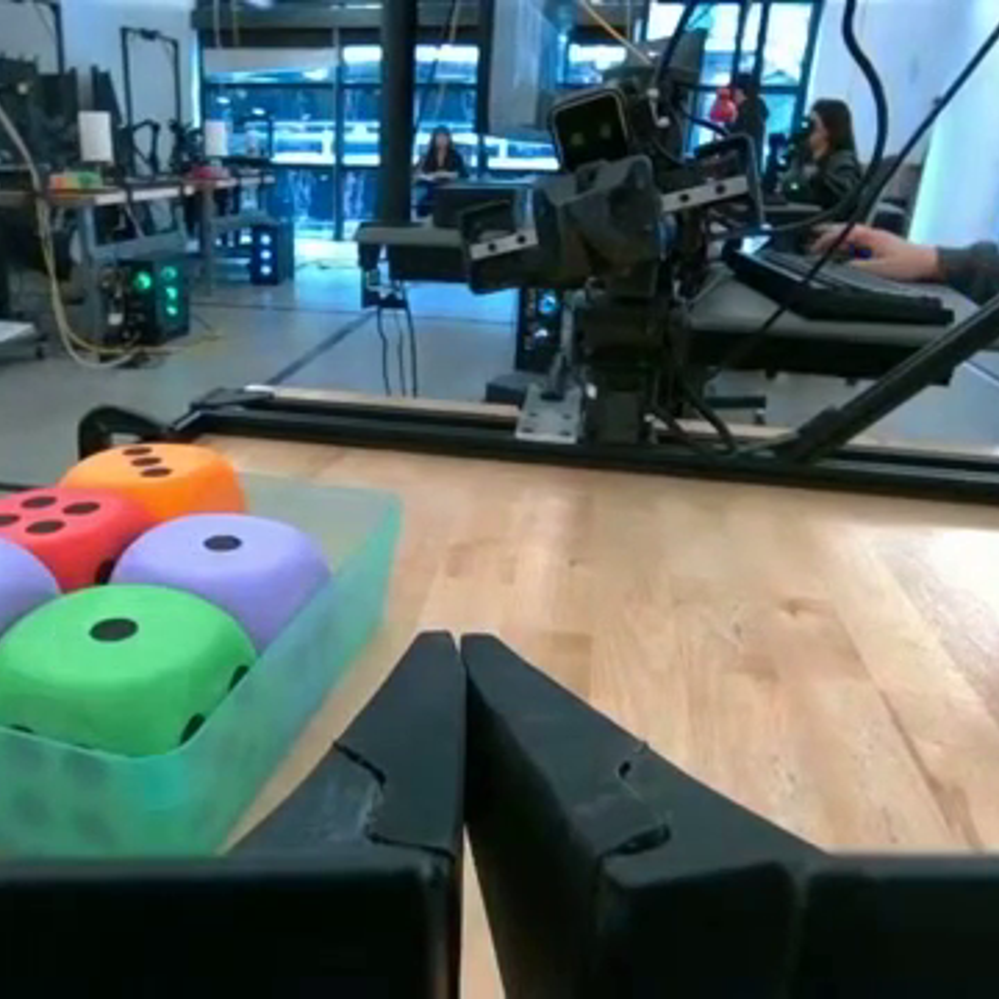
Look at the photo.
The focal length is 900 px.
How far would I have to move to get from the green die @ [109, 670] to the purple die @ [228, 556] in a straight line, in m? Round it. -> 0.09
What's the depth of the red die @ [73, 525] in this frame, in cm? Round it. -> 40
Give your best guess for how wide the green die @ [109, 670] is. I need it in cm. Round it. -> 8
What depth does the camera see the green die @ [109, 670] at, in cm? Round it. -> 30
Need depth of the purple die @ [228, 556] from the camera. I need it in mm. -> 376
